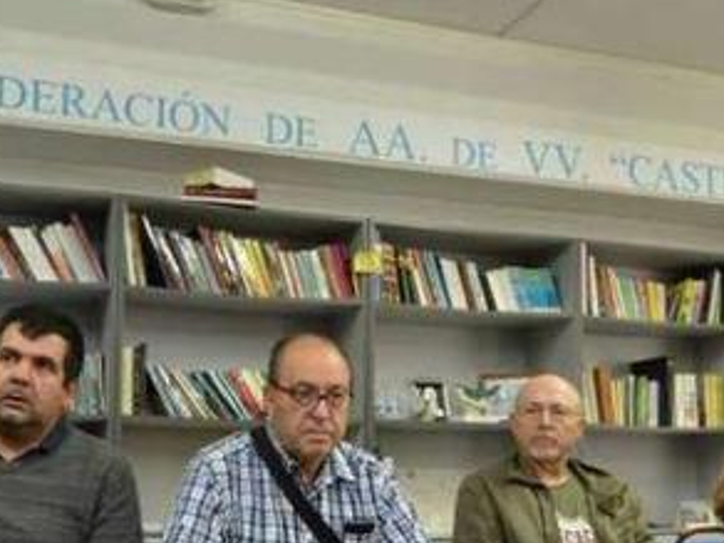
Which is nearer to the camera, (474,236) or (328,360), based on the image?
(328,360)

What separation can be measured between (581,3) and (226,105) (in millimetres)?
1311

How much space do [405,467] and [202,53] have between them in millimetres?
1787

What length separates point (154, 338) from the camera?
3712 mm

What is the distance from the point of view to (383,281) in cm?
377

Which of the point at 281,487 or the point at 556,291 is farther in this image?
the point at 556,291

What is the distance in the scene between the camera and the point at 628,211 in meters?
4.39

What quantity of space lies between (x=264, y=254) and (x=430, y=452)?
1.10 metres

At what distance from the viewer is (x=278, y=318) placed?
387cm

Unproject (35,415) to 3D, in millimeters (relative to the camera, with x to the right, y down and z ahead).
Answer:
(-690, 307, 2076)

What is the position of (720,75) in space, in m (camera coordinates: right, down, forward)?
(1.50, -0.81, 4.20)

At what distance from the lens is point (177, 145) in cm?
356

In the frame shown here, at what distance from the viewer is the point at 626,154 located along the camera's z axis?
417 cm

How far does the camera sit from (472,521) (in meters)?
2.35

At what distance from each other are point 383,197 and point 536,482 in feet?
6.12

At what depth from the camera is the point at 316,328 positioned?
3870 mm

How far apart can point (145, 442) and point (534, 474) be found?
173cm

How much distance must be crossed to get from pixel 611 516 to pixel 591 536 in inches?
3.9

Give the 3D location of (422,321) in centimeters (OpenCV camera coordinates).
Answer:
(25, 21, 405)

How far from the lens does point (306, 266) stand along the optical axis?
145 inches
